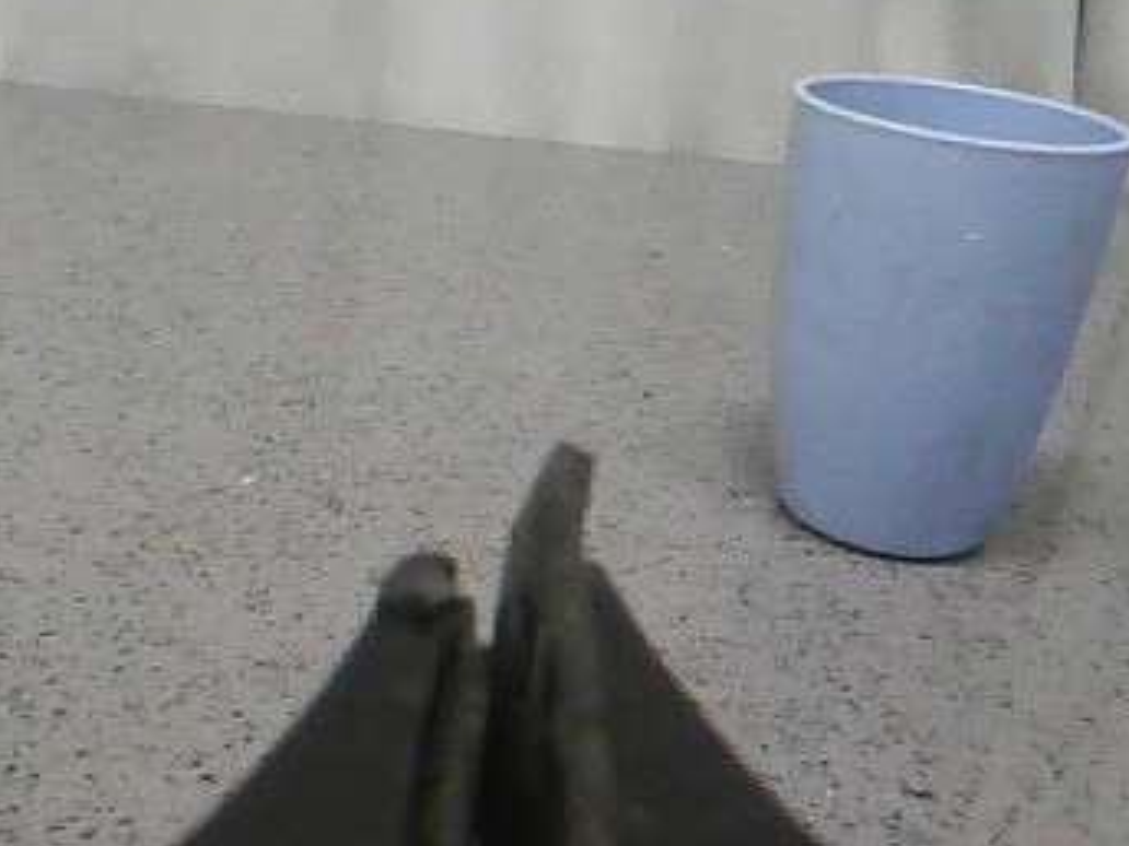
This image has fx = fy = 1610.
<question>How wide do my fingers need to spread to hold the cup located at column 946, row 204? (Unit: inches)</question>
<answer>2.7 inches</answer>
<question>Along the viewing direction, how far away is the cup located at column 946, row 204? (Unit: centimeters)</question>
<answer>34.9 centimeters</answer>
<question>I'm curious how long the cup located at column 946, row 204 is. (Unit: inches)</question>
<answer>4.8 inches</answer>
